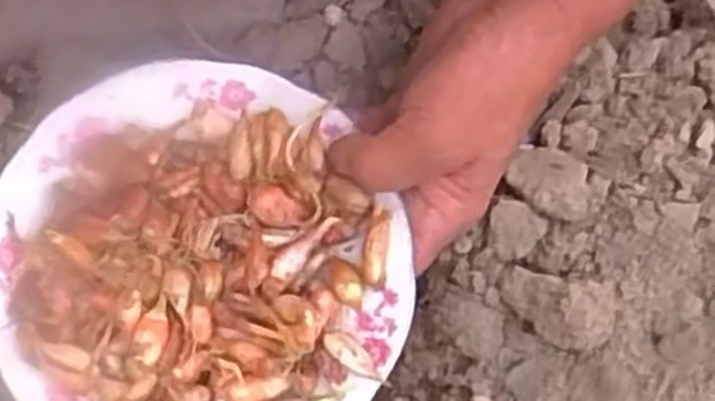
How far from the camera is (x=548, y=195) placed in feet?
1.355

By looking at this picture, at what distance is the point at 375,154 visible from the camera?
370mm

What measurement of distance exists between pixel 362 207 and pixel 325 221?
1.6cm

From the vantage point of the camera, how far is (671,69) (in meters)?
0.453

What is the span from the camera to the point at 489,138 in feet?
1.198

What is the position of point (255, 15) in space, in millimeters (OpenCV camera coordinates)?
(-47, -84, 436)

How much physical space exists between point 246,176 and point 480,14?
112mm

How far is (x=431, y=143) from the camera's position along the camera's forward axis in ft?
1.179

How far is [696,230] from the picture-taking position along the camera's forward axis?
1.436ft

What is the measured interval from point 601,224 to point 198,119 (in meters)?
0.179

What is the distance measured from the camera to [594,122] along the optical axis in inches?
17.26

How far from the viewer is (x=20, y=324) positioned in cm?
36.1

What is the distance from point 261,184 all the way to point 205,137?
0.112 feet

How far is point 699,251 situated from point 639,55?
9.1 cm

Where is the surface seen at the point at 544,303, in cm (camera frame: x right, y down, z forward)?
(7.5, 4.2, 39.9)

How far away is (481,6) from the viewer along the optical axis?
1.219ft

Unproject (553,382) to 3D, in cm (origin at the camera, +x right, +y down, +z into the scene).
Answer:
(8.0, 7.6, 40.7)
